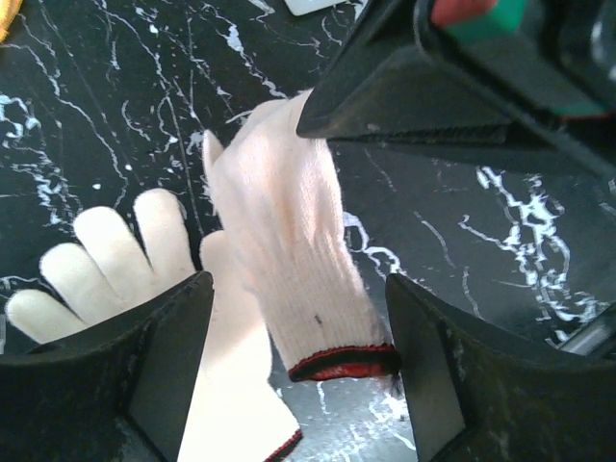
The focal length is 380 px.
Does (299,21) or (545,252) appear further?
(299,21)

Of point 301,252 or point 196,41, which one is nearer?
point 301,252

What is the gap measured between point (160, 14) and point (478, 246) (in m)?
0.333

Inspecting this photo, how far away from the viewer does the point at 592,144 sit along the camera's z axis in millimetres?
60

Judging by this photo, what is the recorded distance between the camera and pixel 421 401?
0.108 m

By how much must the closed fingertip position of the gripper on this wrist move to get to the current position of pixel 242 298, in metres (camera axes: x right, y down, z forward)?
(-0.041, 0.027, 0.118)

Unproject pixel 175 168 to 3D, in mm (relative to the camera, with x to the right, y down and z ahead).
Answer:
(-96, -51, 291)

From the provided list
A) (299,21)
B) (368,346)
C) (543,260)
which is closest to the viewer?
(368,346)

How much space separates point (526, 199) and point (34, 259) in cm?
38.8

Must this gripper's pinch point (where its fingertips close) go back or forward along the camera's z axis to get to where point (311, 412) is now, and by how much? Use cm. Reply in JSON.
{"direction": "forward", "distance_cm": 11.0}

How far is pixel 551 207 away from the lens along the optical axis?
1.051ft

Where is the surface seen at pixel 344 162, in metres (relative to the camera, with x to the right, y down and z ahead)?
(0.035, -0.059, 0.308)

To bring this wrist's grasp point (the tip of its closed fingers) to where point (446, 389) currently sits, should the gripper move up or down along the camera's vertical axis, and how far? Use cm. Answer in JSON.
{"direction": "down", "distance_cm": 1.8}

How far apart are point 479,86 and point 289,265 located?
0.094 m

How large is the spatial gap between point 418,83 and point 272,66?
29.1 centimetres

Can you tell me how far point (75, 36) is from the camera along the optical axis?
30.9 centimetres

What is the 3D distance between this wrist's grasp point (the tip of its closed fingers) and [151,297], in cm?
15.1

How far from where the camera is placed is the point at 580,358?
0.235ft

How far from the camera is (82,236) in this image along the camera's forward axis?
26.3cm

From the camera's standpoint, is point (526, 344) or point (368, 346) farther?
point (368, 346)

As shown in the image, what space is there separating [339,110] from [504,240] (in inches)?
10.46

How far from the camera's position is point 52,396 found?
5.6 centimetres

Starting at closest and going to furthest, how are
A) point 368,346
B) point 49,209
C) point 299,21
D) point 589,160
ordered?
point 589,160 < point 368,346 < point 49,209 < point 299,21

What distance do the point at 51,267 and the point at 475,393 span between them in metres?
0.276

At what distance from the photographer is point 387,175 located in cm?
31.0

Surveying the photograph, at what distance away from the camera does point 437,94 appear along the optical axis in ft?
0.202

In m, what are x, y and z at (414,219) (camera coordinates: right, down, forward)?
(0.091, -0.012, 0.303)
